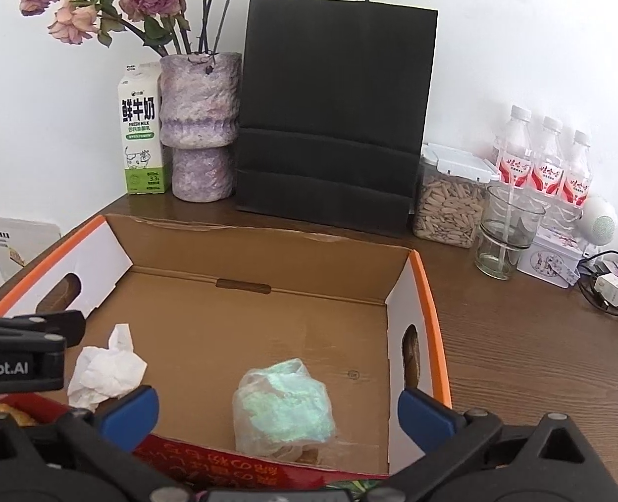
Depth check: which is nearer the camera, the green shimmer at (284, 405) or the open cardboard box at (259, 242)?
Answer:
Checking the green shimmer at (284, 405) against the open cardboard box at (259, 242), the one with less depth is the green shimmer.
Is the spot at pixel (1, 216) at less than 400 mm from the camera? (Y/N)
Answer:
N.
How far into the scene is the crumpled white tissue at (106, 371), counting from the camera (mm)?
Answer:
From the lens, the crumpled white tissue at (106, 371) is about 231 mm away.
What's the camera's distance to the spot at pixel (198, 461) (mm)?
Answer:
The depth of the spot at pixel (198, 461) is 156 mm.
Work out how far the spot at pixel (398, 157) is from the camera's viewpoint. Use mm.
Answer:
The camera sees the spot at pixel (398, 157) at a depth of 479 mm.
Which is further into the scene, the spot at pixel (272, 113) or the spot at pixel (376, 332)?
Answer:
When the spot at pixel (272, 113) and the spot at pixel (376, 332) are compared by camera distance, the farther is the spot at pixel (272, 113).
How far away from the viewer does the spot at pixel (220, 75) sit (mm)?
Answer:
In this image, the depth of the spot at pixel (220, 75) is roughly 489 mm.
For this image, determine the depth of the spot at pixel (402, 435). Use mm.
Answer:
The spot at pixel (402, 435) sits 221 mm from the camera.
